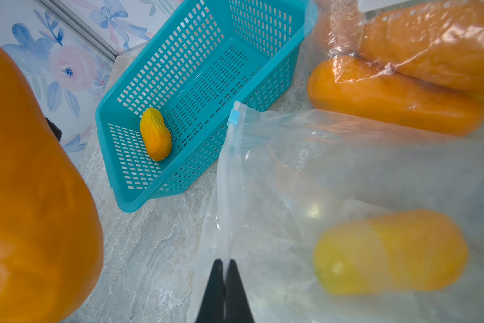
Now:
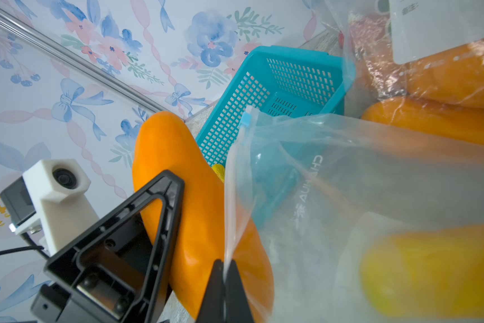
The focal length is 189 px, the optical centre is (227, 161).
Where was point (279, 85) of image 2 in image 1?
[236, 30]
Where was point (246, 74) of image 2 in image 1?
[199, 2]
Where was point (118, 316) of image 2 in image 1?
moved
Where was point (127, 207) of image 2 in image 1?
moved
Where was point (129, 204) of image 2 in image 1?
moved
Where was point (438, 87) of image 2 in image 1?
[387, 45]
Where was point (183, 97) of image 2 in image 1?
[117, 18]
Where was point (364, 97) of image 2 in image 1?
[319, 49]
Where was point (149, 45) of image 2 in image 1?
out of view
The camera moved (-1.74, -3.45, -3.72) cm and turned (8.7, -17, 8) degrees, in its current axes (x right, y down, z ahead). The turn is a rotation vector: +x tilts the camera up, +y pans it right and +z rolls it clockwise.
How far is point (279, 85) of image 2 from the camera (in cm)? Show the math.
Same point in image 1: (236, 30)
Lens distortion: small, but non-square pixels can throw off triangulation
Estimated depth ≈ 44.2 cm
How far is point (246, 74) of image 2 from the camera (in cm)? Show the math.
Same point in image 1: (199, 2)
Lens distortion: small, but non-square pixels can throw off triangulation
Estimated depth ≈ 43.8 cm
